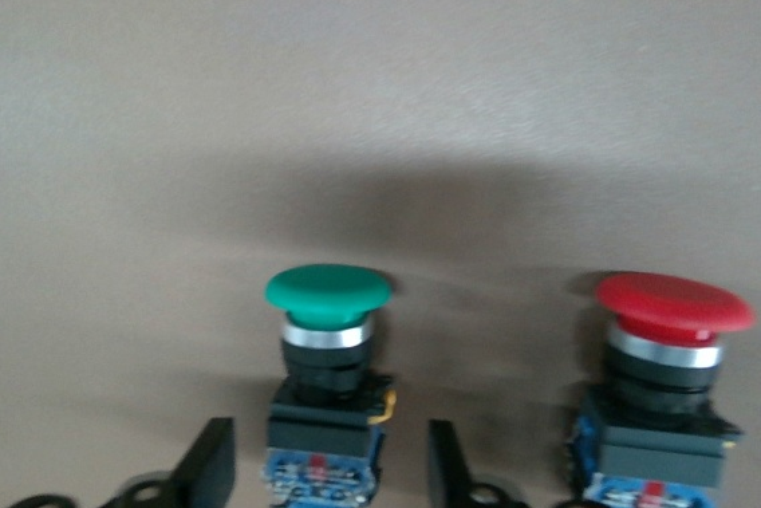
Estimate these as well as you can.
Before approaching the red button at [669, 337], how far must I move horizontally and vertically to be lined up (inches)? right 3.6, then up 1.6
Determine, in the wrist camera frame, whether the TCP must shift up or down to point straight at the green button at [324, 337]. up
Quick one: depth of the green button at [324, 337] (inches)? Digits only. 6.1
